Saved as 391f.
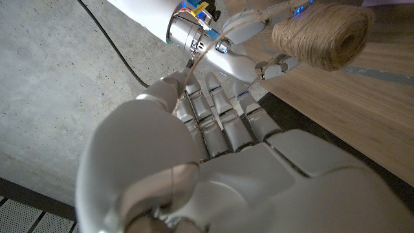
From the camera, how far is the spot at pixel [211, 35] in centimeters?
about 24.9 centimetres

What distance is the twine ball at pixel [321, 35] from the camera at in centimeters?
about 18.3 centimetres

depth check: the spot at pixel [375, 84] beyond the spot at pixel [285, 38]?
yes

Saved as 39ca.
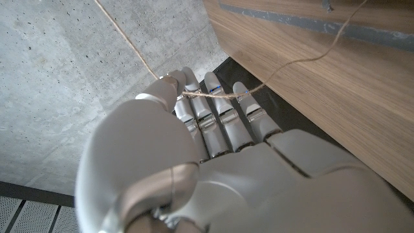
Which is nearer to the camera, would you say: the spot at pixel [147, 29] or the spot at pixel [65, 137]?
the spot at pixel [147, 29]

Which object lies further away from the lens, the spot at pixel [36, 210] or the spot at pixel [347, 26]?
the spot at pixel [36, 210]

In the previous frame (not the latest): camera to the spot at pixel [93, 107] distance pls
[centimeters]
about 76.5 centimetres

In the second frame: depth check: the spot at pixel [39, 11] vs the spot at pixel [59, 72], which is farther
the spot at pixel [59, 72]

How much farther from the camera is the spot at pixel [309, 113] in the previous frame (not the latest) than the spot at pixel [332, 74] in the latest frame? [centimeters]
26.9 centimetres

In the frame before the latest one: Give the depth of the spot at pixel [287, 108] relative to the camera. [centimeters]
about 67.2 centimetres

